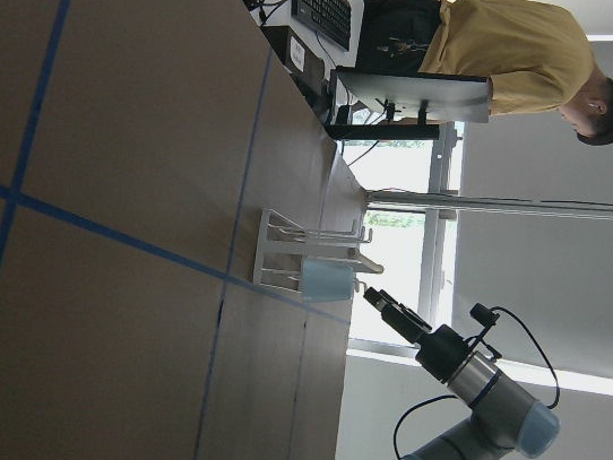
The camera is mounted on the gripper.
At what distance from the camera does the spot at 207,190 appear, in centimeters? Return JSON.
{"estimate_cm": 75.3}
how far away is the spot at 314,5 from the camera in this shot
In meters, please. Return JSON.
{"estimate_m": 1.419}
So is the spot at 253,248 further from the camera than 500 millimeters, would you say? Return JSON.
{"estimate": true}
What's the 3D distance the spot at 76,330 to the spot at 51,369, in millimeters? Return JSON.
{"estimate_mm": 44}
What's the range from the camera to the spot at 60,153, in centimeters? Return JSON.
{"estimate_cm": 49.8}
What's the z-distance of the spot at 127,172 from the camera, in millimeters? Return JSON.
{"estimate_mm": 593}
